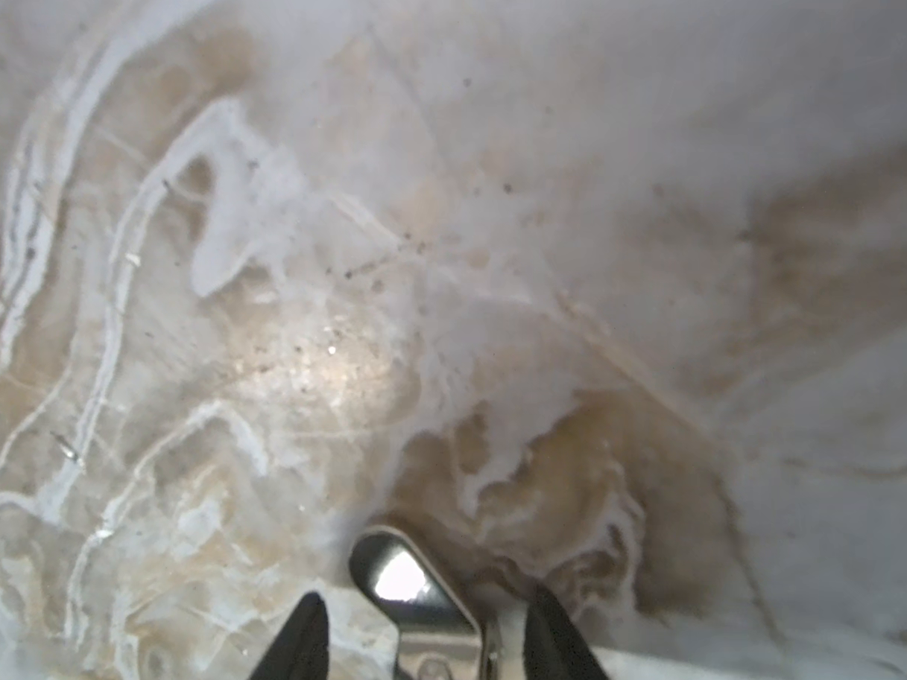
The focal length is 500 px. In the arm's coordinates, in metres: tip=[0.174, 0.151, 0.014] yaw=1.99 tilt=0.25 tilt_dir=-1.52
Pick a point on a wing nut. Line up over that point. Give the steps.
Wing nut: at (434, 672)
Spot straight below the gripper: (429, 619)
Gap right in the picture: about 0.002 m
Gap up in the picture: about -0.004 m
Picture right, in the arm's axes = (cos(yaw), sin(yaw)) = (cos(1.99), sin(1.99)) = (-0.407, 0.913)
Picture up, in the arm's axes = (-sin(yaw), cos(yaw)) = (-0.913, -0.407)
Move = gap right * picture right + gap up * picture up = 0.002 * (-0.407, 0.913) + (-0.004) * (-0.913, -0.407) = (0.003, 0.003) m
Goal = tip + move = (0.174, 0.151) + (0.003, 0.003) = (0.177, 0.154) m
Distance to move = sqrt(0.003^2 + 0.003^2) = 0.004 m
Already lined up (within 0.02 m)? 0.004 < 0.02, so yes
